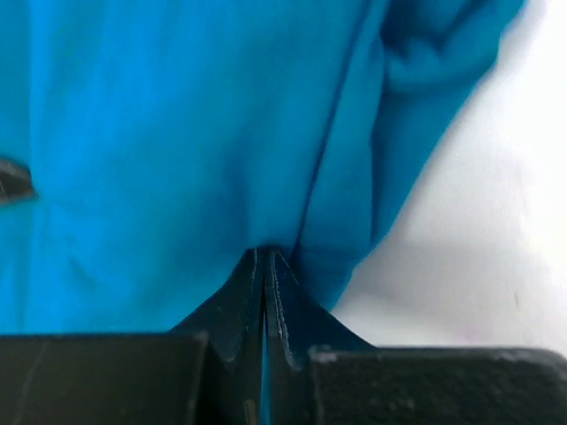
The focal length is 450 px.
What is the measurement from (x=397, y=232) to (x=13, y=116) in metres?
0.136

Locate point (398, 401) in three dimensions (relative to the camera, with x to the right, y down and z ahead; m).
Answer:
(0.008, 0.013, 0.031)

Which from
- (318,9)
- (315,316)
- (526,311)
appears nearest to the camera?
(315,316)

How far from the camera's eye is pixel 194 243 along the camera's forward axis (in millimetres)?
140

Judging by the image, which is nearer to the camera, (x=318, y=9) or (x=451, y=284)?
(x=318, y=9)

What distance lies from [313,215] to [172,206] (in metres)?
0.043

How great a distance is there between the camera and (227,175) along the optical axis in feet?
0.427

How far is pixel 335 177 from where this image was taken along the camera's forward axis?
0.124m

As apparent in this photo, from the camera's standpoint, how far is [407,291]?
0.146 meters

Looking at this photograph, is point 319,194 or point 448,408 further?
point 319,194

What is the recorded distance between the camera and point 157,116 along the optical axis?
12.8 cm

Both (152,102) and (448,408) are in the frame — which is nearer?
(448,408)

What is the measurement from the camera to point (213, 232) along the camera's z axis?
138mm

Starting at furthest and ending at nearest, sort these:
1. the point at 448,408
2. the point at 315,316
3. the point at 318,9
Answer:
the point at 318,9, the point at 315,316, the point at 448,408

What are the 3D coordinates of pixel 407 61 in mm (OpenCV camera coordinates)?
(31, -37, 111)

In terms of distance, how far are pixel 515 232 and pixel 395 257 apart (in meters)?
0.035

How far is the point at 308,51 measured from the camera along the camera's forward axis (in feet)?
0.376

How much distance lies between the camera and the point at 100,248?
0.146 metres

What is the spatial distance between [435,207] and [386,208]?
1.5 centimetres

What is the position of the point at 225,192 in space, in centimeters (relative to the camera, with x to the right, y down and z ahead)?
(-1.7, -0.6, 13.3)

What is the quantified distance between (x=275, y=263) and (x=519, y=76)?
0.081 metres

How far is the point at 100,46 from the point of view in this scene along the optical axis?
13.2 centimetres

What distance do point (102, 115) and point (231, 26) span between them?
4.9cm
